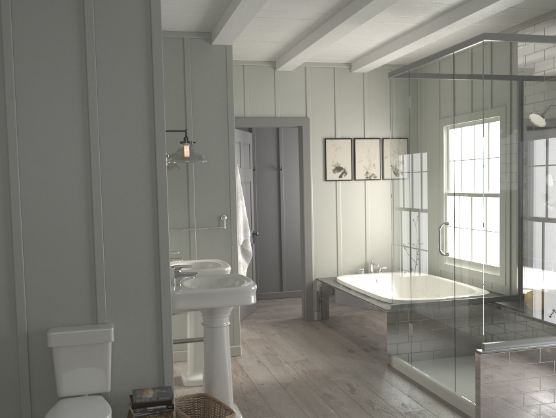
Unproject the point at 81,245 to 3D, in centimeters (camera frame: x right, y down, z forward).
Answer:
(-103, 19, 301)

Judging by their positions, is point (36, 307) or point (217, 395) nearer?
point (36, 307)

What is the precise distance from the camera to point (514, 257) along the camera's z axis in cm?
363

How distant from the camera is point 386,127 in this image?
651cm

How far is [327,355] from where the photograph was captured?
5051 mm

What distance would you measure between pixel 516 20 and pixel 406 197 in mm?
1790

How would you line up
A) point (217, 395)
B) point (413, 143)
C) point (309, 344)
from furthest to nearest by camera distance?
point (309, 344) → point (413, 143) → point (217, 395)

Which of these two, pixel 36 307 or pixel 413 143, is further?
pixel 413 143

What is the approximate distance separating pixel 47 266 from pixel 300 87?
3.90 metres

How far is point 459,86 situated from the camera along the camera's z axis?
376cm

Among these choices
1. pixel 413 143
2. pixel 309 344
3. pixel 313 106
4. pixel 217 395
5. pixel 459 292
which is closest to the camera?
pixel 217 395

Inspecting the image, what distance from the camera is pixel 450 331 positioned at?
394cm

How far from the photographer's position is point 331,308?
5933 mm

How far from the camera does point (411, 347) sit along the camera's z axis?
14.7ft

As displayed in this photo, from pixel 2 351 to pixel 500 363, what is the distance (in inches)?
112

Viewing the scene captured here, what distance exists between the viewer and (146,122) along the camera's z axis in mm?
3082

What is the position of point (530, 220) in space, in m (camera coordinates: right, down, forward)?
(1.55, 0.07, 3.65)

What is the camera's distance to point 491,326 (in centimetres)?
360

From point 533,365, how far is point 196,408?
6.92ft

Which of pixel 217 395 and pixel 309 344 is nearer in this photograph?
pixel 217 395

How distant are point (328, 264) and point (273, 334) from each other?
1.07m

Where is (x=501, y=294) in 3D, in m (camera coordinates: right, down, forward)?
(1.37, 0.53, 3.61)

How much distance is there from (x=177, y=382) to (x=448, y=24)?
3449mm
